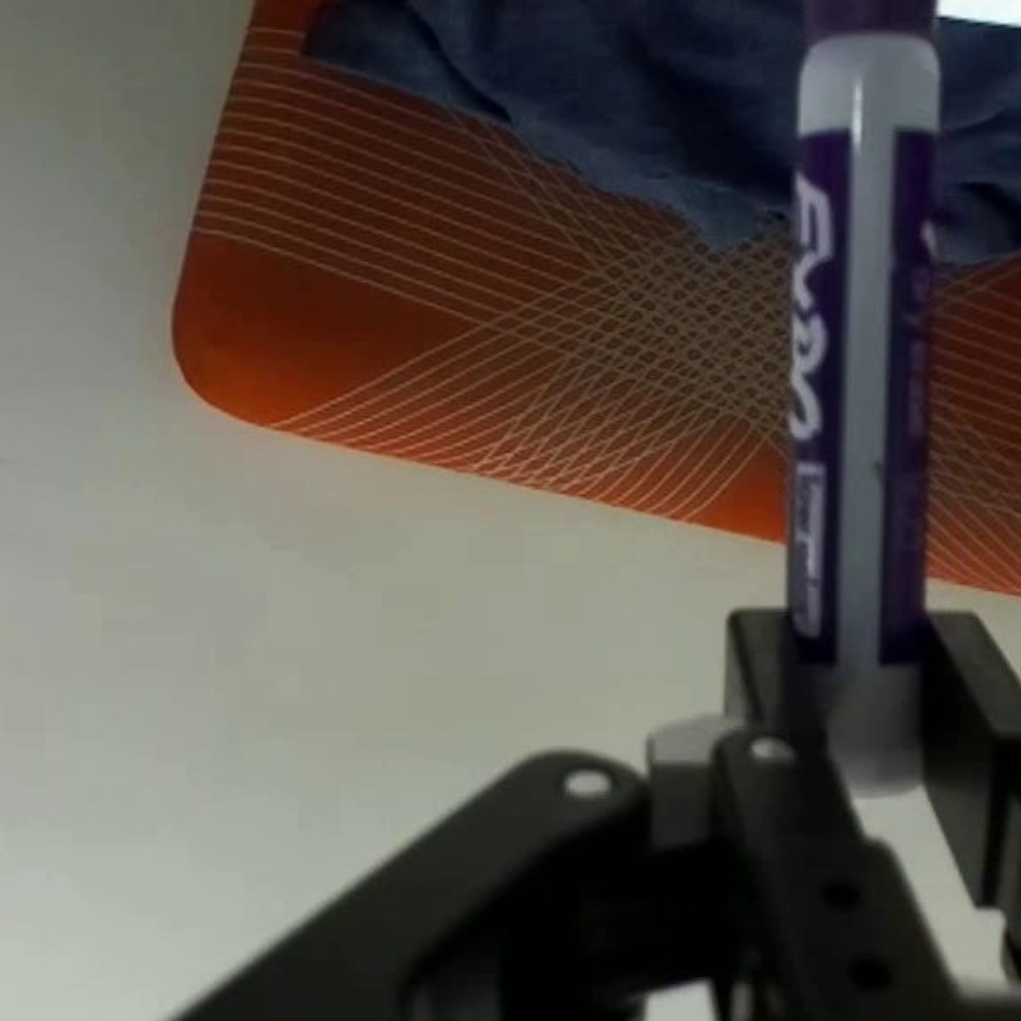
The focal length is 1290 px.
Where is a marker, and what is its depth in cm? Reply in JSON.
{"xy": [863, 374], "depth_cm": 16.2}
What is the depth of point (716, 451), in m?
1.10
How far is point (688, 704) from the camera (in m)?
1.22
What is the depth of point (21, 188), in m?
1.10
